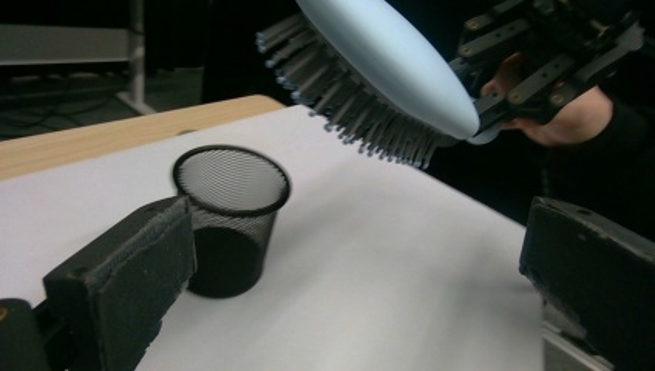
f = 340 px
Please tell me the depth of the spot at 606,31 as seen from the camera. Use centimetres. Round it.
Roughly 19 cm.

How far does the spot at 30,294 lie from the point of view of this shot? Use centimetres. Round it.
Roughly 24 cm.

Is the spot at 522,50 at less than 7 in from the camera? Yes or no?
No.

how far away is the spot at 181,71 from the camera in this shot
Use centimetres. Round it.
Roughly 228 cm.

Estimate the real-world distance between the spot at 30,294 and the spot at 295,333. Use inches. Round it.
Roughly 8 in.

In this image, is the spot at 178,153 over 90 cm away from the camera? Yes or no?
No.

